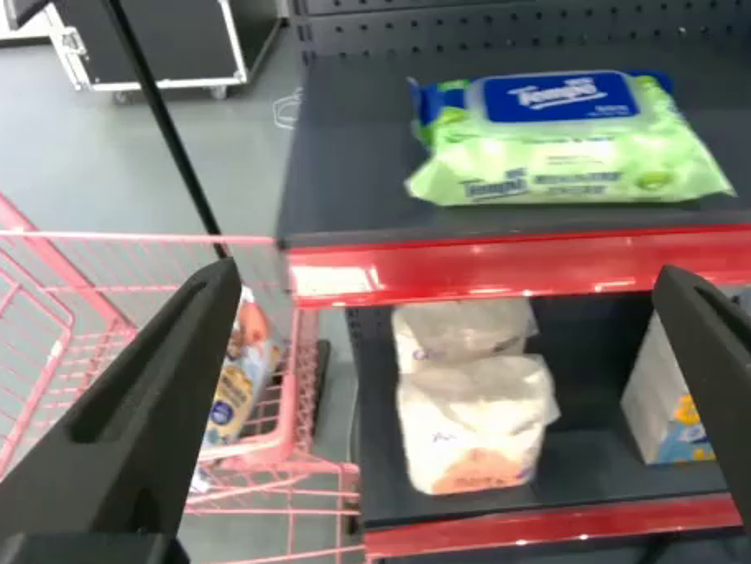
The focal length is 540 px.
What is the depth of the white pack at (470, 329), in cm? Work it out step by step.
Real size ≈ 16.8 cm
Endpoints: (394, 340), (534, 320)
Size in pixels = √((534 - 394)² + (340 - 320)²) = 141 px
Depth = focal length · real size / size in pixels = 540 · 16.8 / 141 = 64.3 cm
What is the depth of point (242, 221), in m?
1.911
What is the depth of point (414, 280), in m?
0.341
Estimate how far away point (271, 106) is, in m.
2.444
